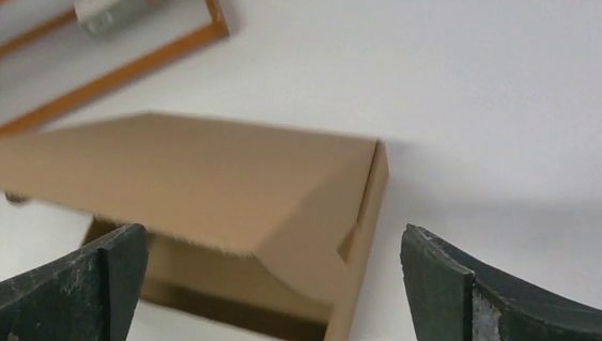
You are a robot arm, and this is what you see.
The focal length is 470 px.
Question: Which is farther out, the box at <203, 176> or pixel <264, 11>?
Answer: Pixel <264, 11>.

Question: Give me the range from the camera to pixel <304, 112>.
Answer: Approximately 513 mm.

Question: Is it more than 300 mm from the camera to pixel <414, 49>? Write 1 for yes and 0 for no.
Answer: 1

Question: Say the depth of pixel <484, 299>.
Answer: Approximately 85 mm.

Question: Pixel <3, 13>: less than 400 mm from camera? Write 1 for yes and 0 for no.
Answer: 0

